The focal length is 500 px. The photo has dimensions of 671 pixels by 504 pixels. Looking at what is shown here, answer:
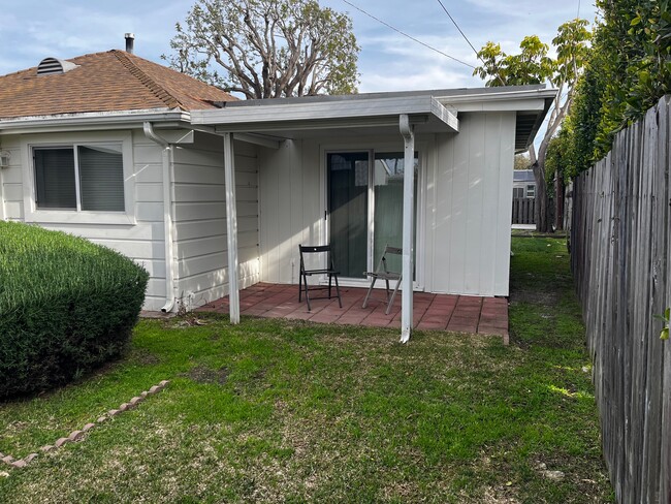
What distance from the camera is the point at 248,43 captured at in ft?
80.9

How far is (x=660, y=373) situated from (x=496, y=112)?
5.30 meters

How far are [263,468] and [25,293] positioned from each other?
204 centimetres

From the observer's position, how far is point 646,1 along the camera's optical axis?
2.75 m

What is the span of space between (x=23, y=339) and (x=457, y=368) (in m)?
3.27

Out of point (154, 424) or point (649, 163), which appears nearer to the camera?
point (649, 163)

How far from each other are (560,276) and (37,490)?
8.28 m

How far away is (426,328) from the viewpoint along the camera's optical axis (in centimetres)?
540

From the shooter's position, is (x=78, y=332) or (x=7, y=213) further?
(x=7, y=213)

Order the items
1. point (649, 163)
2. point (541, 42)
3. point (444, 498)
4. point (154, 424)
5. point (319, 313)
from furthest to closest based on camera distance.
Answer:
point (541, 42)
point (319, 313)
point (154, 424)
point (444, 498)
point (649, 163)

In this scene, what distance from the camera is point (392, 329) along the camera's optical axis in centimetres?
542

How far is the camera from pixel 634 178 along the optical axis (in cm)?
231

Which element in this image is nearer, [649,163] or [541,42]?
[649,163]

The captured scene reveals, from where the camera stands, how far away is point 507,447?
9.62 ft

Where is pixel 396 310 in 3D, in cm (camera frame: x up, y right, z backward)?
(-73, 77, -630)

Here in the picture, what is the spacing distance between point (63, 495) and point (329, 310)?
398 centimetres

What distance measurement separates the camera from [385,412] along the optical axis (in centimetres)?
340

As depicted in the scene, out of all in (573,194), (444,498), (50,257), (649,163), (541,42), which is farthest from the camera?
(541,42)

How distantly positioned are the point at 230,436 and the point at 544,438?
6.22 feet

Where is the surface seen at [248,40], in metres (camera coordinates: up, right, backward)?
(10.34, -4.27, -24.69)

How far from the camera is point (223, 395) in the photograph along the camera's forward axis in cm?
371

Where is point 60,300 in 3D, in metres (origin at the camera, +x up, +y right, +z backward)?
(-0.34, -1.97, -3.61)
